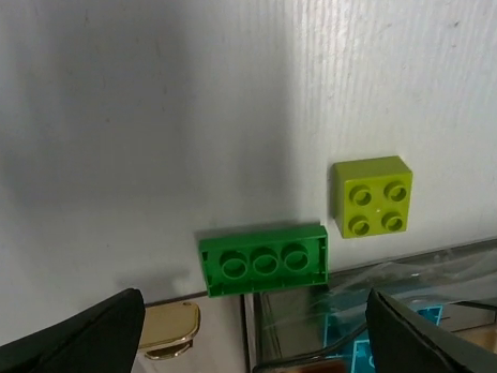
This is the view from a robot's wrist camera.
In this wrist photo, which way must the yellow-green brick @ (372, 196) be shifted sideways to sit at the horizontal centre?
Left.
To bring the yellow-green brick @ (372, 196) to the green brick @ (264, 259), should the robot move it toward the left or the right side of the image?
Left.
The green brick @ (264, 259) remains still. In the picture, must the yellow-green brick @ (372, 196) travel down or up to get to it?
Down.
